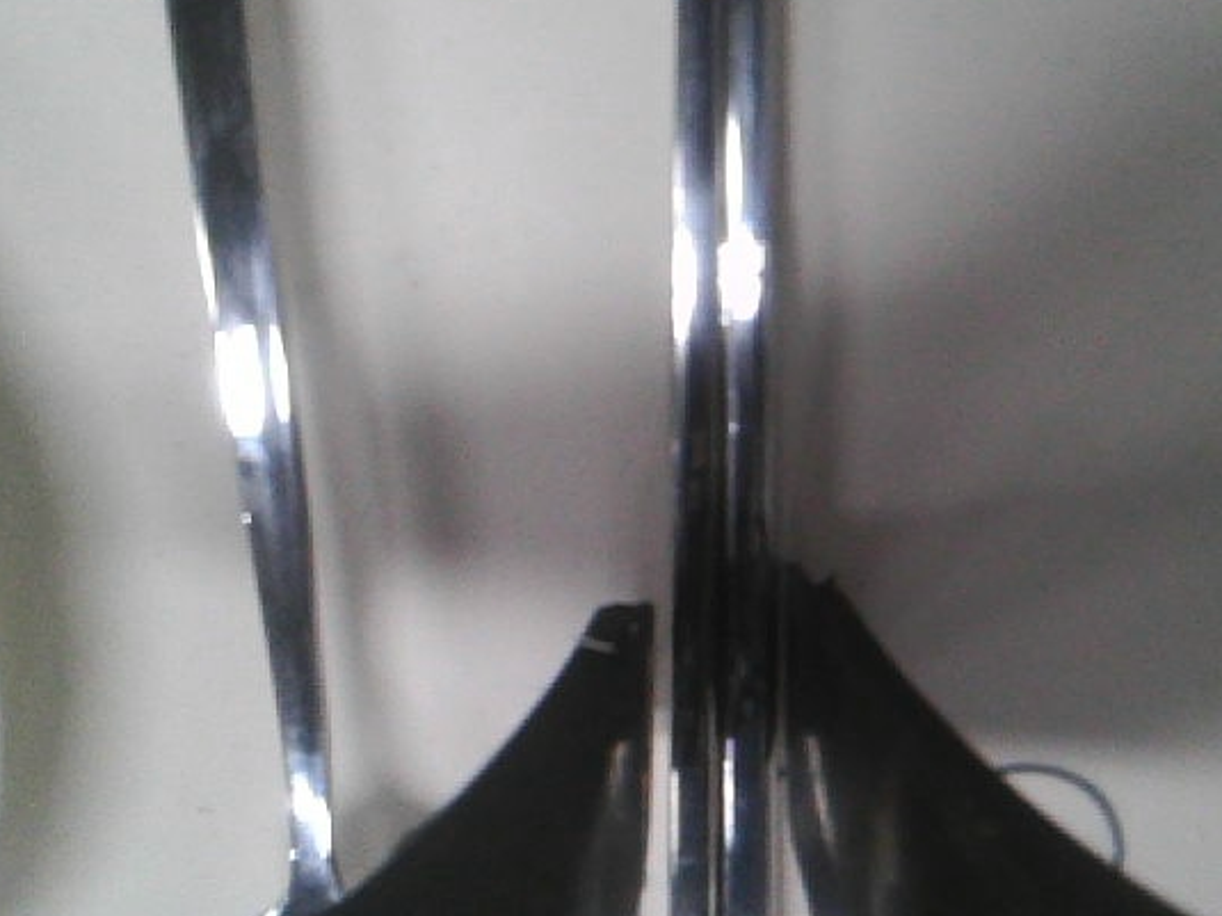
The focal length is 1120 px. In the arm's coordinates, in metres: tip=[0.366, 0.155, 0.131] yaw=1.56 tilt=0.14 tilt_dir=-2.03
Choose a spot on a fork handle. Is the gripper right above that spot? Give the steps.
Fork handle: at (234, 314)
Going straight down, the gripper lands at: (740, 645)
Error right in the image ≈ -0.052 m
Error up in the image ≈ 0.037 m
Image right, in the arm's axes = (cos(yaw), sin(yaw)) = (cos(1.56), sin(1.56)) = (0.011, 1.000)
Image up, in the arm's axes = (-sin(yaw), cos(yaw)) = (-1.000, 0.011)
Move = error right × image right + error up × image up = -0.052 × (0.011, 1.000) + 0.037 × (-1.000, 0.011) = (-0.038, -0.052) m
Target = tip + move = (0.366, 0.155) + (-0.038, -0.052) = (0.328, 0.103) m
Length of the move = √((-0.038)² + (-0.052)²) = 0.064 m
Lined up (within 0.02 m)? 0.064 ≥ 0.02, so no
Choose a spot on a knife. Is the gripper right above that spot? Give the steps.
Knife: at (722, 199)
Going straight down, the gripper lands at: (740, 645)
Error right in the image ≈ -0.001 m
Error up in the image ≈ 0.048 m
Image right, in the arm's axes = (cos(yaw), sin(yaw)) = (cos(1.56), sin(1.56)) = (0.011, 1.000)
Image up, in the arm's axes = (-sin(yaw), cos(yaw)) = (-1.000, 0.011)
Move = error right × image right + error up × image up = -0.001 × (0.011, 1.000) + 0.048 × (-1.000, 0.011) = (-0.048, 0.000) m
Target = tip + move = (0.366, 0.155) + (-0.048, 0.000) = (0.318, 0.155) m
Length of the move = √((-0.048)² + 0.000²) = 0.048 m
Lined up (within 0.02 m)? 0.048 ≥ 0.02, so no
